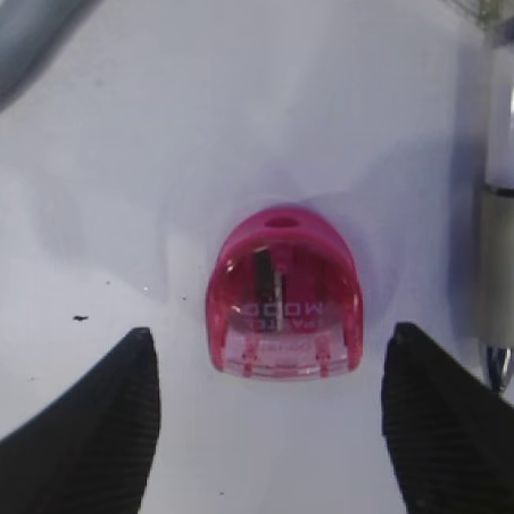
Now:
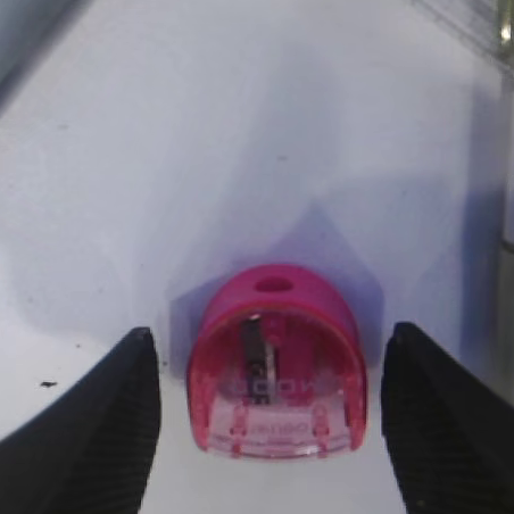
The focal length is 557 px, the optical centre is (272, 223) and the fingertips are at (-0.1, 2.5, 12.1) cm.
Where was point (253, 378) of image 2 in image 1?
[263, 302]
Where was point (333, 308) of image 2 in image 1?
[334, 241]
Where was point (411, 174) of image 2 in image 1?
[403, 124]
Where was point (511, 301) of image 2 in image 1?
[491, 239]
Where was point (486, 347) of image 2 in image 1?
[470, 282]
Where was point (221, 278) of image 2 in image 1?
[235, 220]
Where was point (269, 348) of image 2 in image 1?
[277, 275]
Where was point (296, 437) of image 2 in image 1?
[300, 360]
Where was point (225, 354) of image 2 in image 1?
[239, 281]
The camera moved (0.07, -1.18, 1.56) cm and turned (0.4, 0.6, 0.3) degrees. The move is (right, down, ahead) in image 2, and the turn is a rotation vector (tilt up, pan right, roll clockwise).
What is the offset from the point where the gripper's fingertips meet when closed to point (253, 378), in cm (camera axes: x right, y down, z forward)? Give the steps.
Same point in image 1: (263, 302)
Lens distortion: small
With the camera's turn undone = (263, 302) rotated by (-0.4, -0.6, -0.3) degrees = (258, 306)
Disparity in y = 306 − 378 = -72 px
Pixels from centre = 306 − 223 = 83 px
Depth = (focal length × move down − pixels from centre × move ahead) / disparity = (557 × (-1.18) − 83 × 1.56) / (-72) = (-657.26 − 129.48) / (-72) = -786.74 / (-72) = 10.9 cm
Right of the camera = (x − centre x) × depth / focal length = (253 − 272) × 10.9 / 557 = -0.4 cm
Down from the camera = (y − centre y) × depth / focal length = (378 − 223) × 10.9 / 557 = 3.0 cm
From the fingertips = (right, down, depth) − fingertips = (-0.4, 3.0, 10.9) − (-0.1, 2.5, 12.1) = (-0.3, 0.5, -1.2) cm
Between the fingers? yes
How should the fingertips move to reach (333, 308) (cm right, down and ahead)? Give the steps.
Same point in image 1: (334, 241)
Lens distortion: small
With the camera's turn undone = (334, 241) rotated by (-0.4, -0.6, -0.3) degrees = (328, 245)
Disparity in y = 245 − 308 = -63 px
Pixels from centre = 245 − 223 = 22 px
Depth = (focal length × move down − pixels from centre × move ahead) / disparity = (557 × (-1.18) − 22 × 1.56) / (-63) = (-657.26 − 34.32) / (-63) = -691.58 / (-63) = 11.0 cm
Right of the camera = (x − centre x) × depth / focal length = (333 − 272) × 11.0 / 557 = 1.2 cm
Down from the camera = (y − centre y) × depth / focal length = (308 − 223) × 11.0 / 557 = 1.7 cm
From the fingertips = (right, down, depth) − fingertips = (1.2, 1.7, 11.0) − (-0.1, 2.5, 12.1) = (1.3, -0.8, -1.1) cm
Between the fingers? maybe
